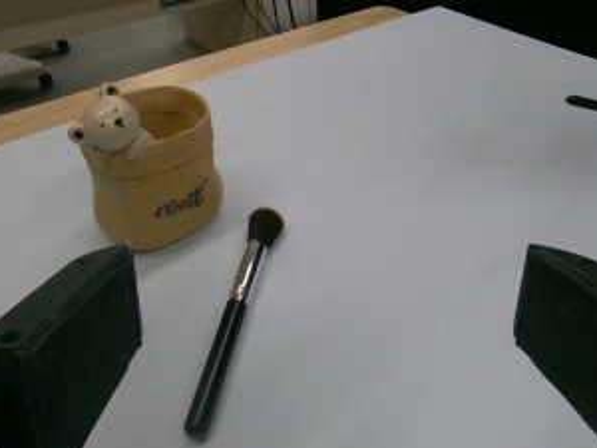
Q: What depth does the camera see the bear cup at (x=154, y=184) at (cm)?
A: 24.8 cm
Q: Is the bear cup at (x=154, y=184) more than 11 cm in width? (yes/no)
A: no
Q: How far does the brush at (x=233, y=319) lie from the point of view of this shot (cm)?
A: 23.4 cm
